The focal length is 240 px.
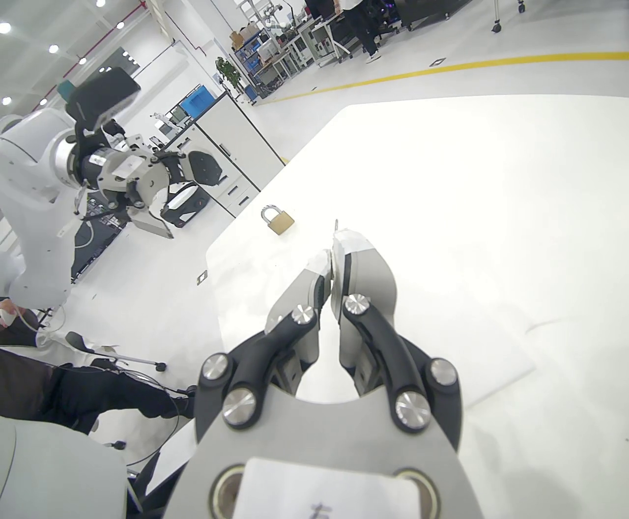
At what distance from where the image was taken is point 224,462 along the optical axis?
0.156ft

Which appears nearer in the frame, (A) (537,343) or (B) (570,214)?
(A) (537,343)

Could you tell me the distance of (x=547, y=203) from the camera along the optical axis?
222 mm

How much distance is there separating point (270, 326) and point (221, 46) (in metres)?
6.84

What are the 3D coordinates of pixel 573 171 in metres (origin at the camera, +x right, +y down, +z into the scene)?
(0.252, -0.079, 0.223)

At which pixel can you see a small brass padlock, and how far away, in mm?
(279, 220), 465 mm

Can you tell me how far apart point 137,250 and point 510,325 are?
5.07 meters

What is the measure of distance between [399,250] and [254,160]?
2.34 metres

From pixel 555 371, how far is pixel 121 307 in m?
3.88

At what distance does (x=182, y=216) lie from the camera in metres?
3.42

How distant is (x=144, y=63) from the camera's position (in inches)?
182.37

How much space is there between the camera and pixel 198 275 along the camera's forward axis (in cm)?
228.2

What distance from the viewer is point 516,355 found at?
0.17m

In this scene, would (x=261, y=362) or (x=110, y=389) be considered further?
(x=110, y=389)

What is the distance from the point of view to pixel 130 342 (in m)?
2.21

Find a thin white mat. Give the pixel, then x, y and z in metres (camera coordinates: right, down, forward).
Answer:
(528, 365), at (0.151, 0.084, 0.165)

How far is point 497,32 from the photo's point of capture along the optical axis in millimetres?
1926

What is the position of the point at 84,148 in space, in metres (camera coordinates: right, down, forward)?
(-0.294, -0.126, 0.264)

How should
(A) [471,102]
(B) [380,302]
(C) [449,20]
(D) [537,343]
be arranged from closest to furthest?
(B) [380,302] → (D) [537,343] → (A) [471,102] → (C) [449,20]
